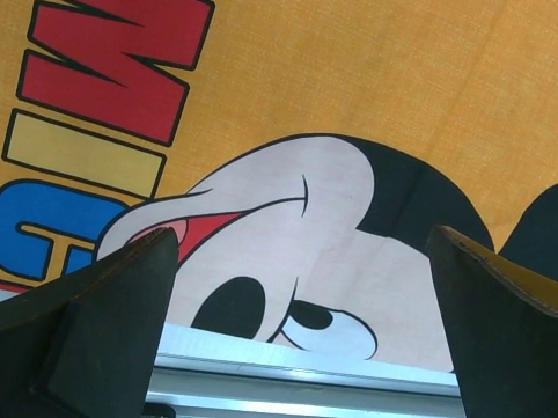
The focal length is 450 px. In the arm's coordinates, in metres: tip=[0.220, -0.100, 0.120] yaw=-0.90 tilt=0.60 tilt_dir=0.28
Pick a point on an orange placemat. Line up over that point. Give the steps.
Orange placemat: pixel (386, 17)
Where the gripper would land: (255, 157)
Offset right in the image ≈ 0.069 m
Offset up in the image ≈ 0.071 m
Image right, in the arm's axes = (cos(yaw), sin(yaw)) = (cos(-0.90), sin(-0.90)) = (0.622, -0.783)
Image up, in the arm's axes = (-sin(yaw), cos(yaw)) = (0.783, 0.622)
Move = offset right × image right + offset up × image up = 0.069 × (0.622, -0.783) + 0.071 × (0.783, 0.622) = (0.099, -0.010) m
Target = tip + move = (0.220, -0.100) + (0.099, -0.010) = (0.319, -0.110) m
Distance to move = √(0.099² + (-0.010)²) = 0.100 m
Already lined up (within 0.02 m)? 0.100 ≥ 0.02, so no
